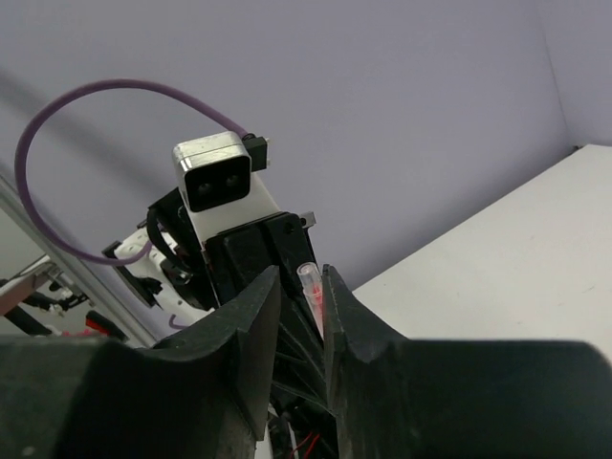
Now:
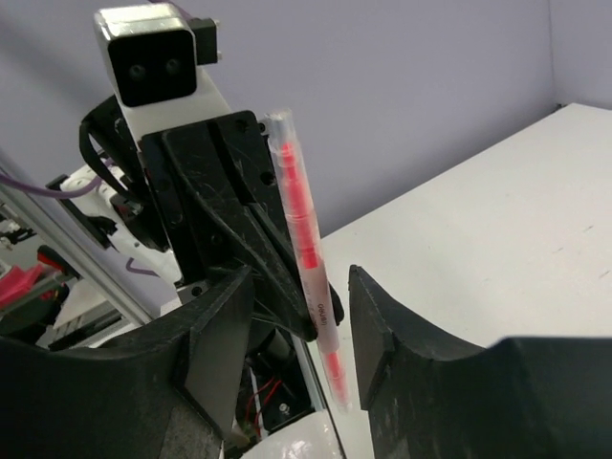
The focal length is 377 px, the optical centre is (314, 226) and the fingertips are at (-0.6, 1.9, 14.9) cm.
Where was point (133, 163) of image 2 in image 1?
[191, 243]
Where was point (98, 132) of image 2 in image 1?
[164, 217]
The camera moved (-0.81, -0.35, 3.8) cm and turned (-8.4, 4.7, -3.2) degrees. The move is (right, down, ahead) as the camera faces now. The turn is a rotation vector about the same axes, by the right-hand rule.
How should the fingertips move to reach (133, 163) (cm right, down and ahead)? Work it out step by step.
Match in image 1: (191, 243)
Lens distortion: too large to triangulate
Depth by eye ~ 26.0 cm
Right of the camera = (x - centre x) * depth / focal length = (133 - 314) * 26.0 / 377 = -12.5 cm
Down from the camera = (y - centre y) * depth / focal length = (163 - 226) * 26.0 / 377 = -4.3 cm
Offset = (right, down, depth) - fingertips = (-12.5, -4.3, 26.0) - (-0.6, 1.9, 14.9) = (-11.9, -6.2, 11.1) cm
Would the fingertips close on that exact spot? no
